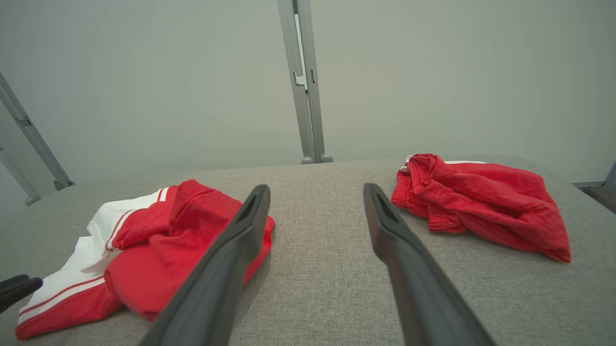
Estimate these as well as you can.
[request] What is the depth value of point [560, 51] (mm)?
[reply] about 527 mm
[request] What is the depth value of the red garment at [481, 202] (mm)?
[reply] about 232 mm
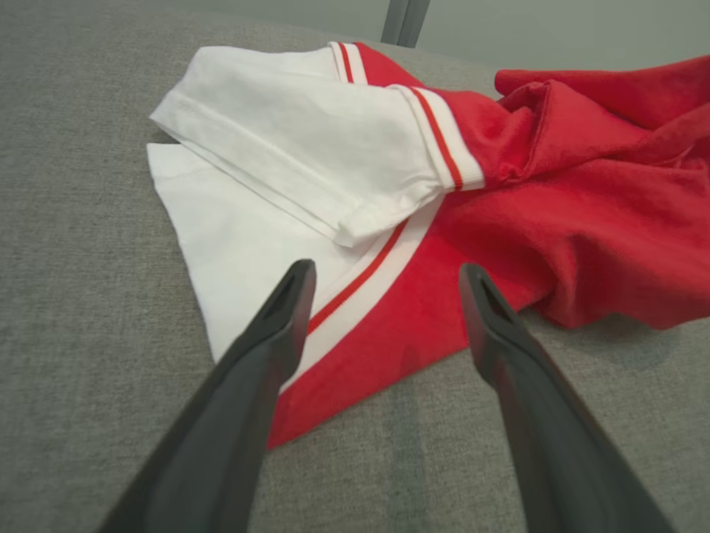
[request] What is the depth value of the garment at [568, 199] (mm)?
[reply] about 141 mm
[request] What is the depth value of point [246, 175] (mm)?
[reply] about 161 mm
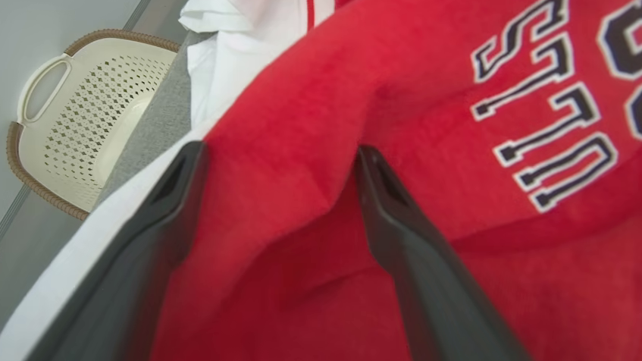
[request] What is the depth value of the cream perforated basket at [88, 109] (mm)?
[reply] about 492 mm
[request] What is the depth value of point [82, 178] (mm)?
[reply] about 496 mm
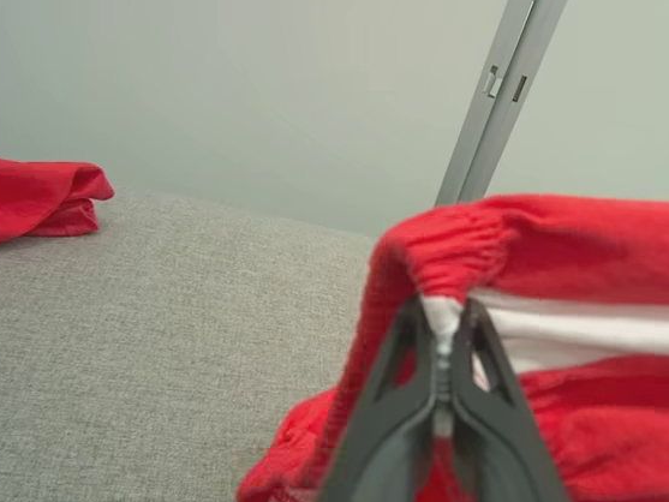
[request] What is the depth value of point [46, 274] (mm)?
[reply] about 315 mm
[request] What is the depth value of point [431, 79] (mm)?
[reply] about 684 mm
